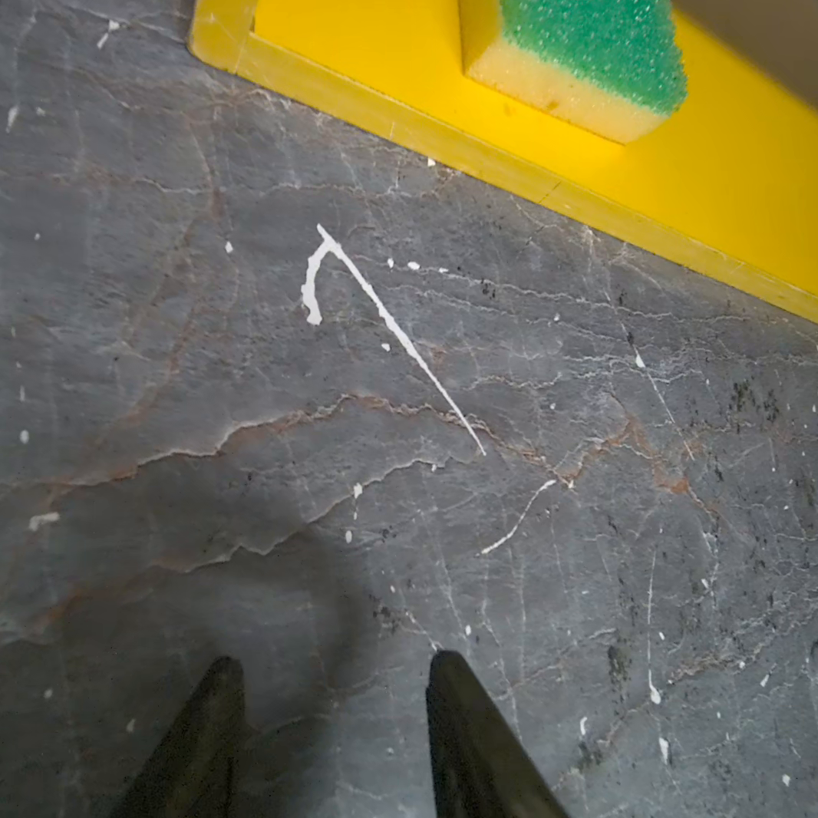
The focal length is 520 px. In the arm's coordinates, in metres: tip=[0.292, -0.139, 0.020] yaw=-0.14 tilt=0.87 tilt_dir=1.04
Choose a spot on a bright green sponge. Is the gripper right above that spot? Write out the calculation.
Bright green sponge: pixel (588, 33)
Where the gripper would land: (308, 687)
Error right in the image ~ 0.065 m
Error up in the image ~ 0.154 m
Image right, in the arm's axes = (cos(yaw), sin(yaw)) = (cos(-0.14), sin(-0.14)) = (0.990, -0.140)
Image up, in the arm's axes = (-sin(yaw), cos(yaw)) = (0.140, 0.990)
Move = error right * image right + error up * image up = 0.065 * (0.990, -0.140) + 0.154 * (0.140, 0.990) = (0.086, 0.143) m
Goal = tip + move = (0.292, -0.139) + (0.086, 0.143) = (0.378, 0.004) m
Length of the move = sqrt(0.086**2 + 0.143**2) = 0.167 m
Lined up (within 0.02 m)? 0.167 >= 0.02, so no
